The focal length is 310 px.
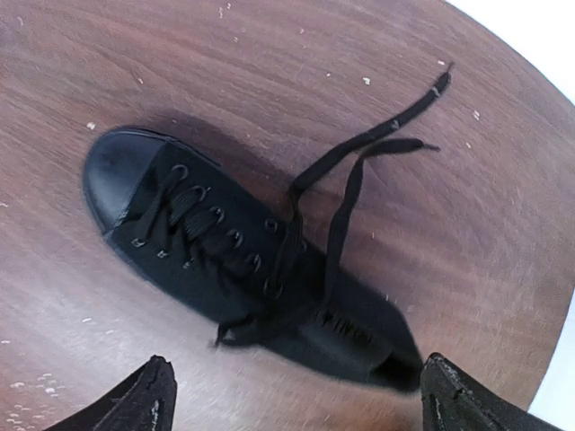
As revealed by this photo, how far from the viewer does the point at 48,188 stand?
191 millimetres

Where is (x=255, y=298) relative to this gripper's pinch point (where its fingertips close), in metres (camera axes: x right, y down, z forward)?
(-0.022, -0.007, 0.073)

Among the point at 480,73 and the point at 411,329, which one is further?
the point at 480,73

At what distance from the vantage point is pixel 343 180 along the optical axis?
21.8cm

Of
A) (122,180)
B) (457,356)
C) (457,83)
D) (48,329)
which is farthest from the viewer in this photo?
(457,83)

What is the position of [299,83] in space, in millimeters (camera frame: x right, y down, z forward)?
(6, -101, 220)

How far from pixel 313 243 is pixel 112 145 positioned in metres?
0.15

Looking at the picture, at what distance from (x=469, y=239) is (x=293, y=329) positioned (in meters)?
0.17

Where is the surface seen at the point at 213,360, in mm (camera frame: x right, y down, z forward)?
(-57, 106, 198)

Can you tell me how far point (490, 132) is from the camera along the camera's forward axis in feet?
0.79

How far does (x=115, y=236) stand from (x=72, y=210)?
0.07 meters

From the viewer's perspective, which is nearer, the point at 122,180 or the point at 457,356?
the point at 122,180

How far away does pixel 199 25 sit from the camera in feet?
0.71

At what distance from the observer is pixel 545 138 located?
0.25 metres

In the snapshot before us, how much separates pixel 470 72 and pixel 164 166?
286 mm

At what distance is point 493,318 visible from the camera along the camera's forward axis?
0.743 feet

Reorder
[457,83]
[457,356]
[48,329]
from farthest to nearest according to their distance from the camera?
[457,83]
[457,356]
[48,329]

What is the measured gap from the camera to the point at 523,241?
0.775ft

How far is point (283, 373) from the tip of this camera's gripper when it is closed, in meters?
0.13

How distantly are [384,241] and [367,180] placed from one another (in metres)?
0.05

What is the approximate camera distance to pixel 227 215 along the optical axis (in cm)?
17.0

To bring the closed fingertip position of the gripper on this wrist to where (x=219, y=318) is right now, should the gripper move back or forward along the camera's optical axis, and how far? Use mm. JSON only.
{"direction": "forward", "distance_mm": 77}

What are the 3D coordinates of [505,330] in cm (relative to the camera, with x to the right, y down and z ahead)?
(20.4, 11.2, 22.7)

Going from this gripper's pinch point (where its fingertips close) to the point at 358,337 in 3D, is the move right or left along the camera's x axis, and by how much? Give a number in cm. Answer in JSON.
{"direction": "right", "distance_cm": 3.7}

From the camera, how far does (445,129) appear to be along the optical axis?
233 mm

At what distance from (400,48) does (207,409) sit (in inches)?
13.48

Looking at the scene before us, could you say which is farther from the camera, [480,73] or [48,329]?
[480,73]
